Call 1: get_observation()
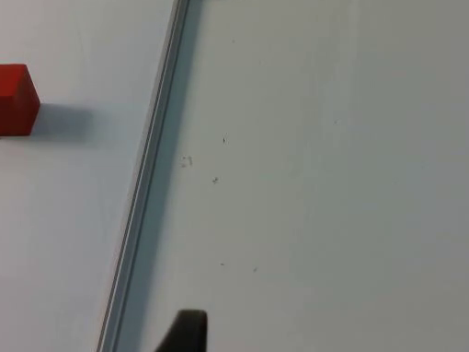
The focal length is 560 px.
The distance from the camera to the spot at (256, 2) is 28 inches.
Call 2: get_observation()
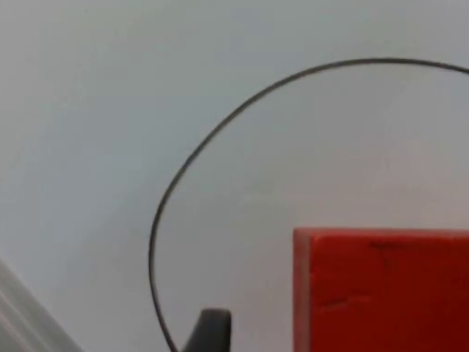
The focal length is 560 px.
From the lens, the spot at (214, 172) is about 6 inches away.
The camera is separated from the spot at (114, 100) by 6 inches.
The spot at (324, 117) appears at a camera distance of 6 inches.
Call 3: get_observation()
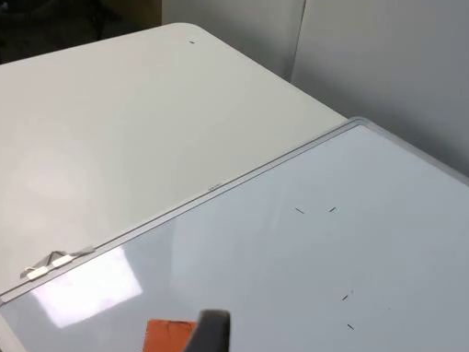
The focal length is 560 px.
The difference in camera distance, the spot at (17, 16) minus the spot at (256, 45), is 64 inches.
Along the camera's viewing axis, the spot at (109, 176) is 28 inches out.
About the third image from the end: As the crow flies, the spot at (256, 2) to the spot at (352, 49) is 6 inches.
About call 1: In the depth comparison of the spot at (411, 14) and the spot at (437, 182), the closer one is the spot at (437, 182).
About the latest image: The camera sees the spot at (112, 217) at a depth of 25 inches.
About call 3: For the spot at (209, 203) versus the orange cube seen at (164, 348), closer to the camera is the orange cube seen at (164, 348).
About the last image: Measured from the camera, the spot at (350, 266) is 24 inches away.
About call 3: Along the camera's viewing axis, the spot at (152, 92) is 35 inches out.
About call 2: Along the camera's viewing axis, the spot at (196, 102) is 6 inches out.
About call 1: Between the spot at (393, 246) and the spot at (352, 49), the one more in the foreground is the spot at (393, 246).
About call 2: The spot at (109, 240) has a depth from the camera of 6 inches.
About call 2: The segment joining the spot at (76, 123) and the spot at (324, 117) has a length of 3 inches.
